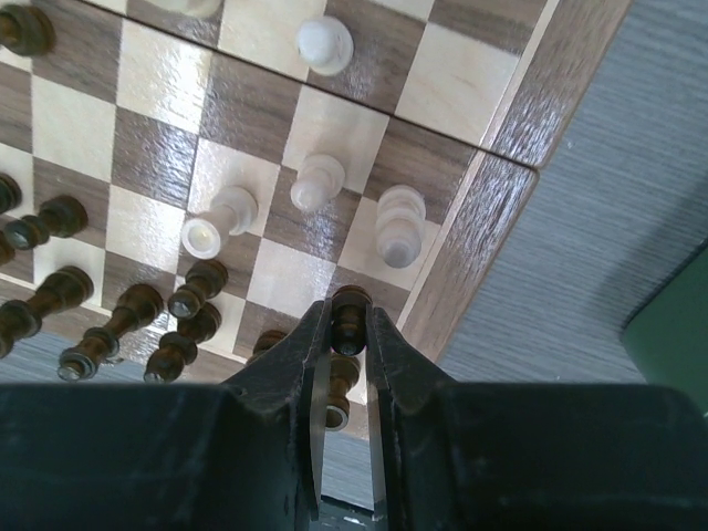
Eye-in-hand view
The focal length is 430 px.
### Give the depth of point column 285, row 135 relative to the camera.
Point column 285, row 135 sits 14.8cm from the camera.

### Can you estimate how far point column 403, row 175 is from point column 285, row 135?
As the crow flies, point column 285, row 135 to point column 403, row 175 is 4.2cm.

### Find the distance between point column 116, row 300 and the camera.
In camera coordinates, point column 116, row 300 has a depth of 18.6cm.

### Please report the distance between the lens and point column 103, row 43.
Along the camera's viewing axis, point column 103, row 43 is 14.1cm out.

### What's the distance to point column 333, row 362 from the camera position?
As far as I can tell, point column 333, row 362 is 18.0cm from the camera.

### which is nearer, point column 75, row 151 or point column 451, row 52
Checking point column 75, row 151 against point column 451, row 52, the one with less depth is point column 451, row 52.

